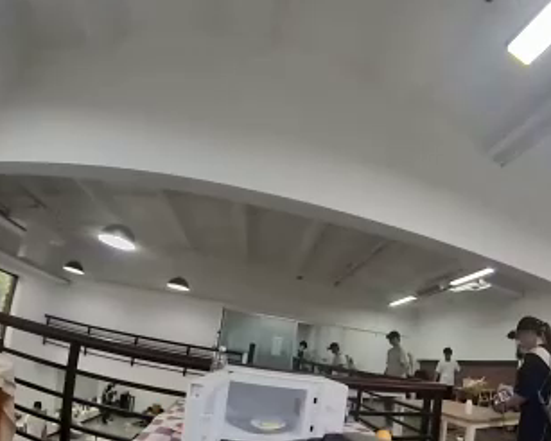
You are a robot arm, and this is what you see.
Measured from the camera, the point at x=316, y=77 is 2.3 meters away.
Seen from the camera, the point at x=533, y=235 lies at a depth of 2.2 meters.
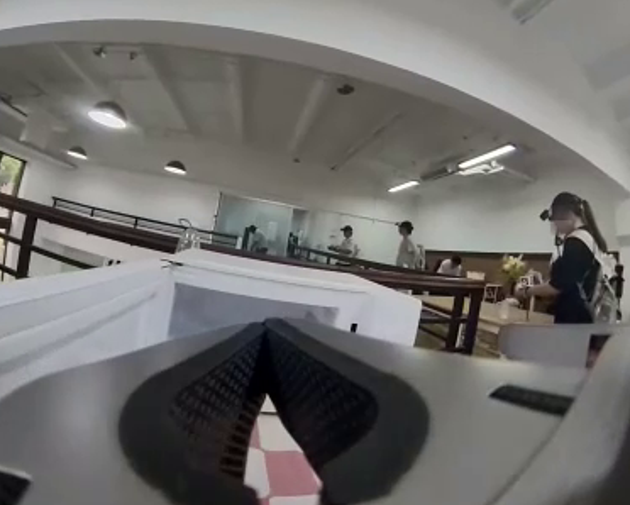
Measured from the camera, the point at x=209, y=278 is 0.4 meters away.
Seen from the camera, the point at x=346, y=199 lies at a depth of 4.4 meters.
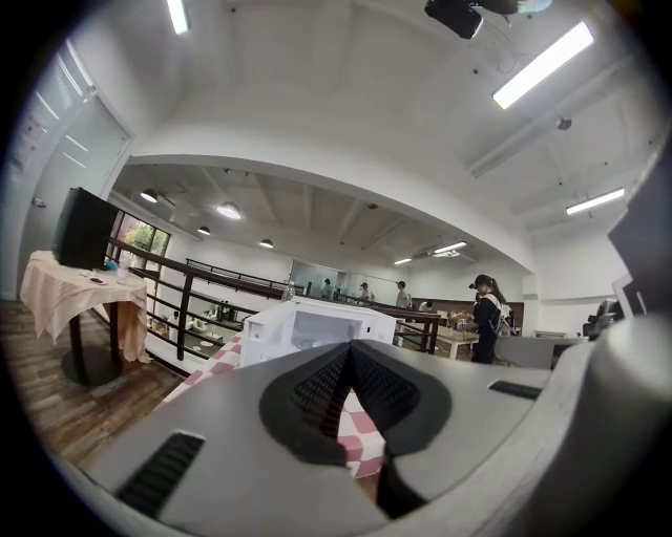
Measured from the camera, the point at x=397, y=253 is 4.7 meters away.
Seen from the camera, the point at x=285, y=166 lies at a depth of 1.4 meters.
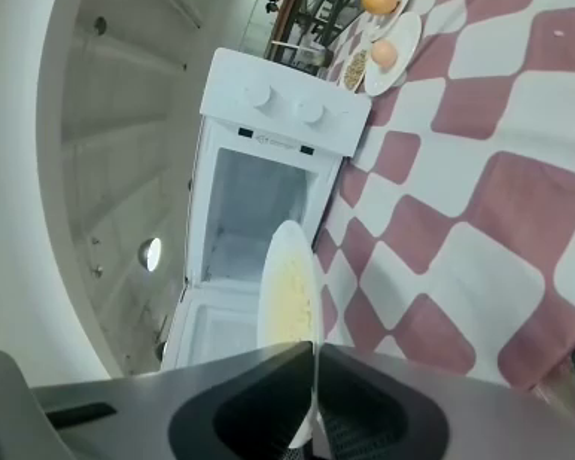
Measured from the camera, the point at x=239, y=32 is 3.3 meters away.
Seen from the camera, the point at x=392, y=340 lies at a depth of 0.2 meters.
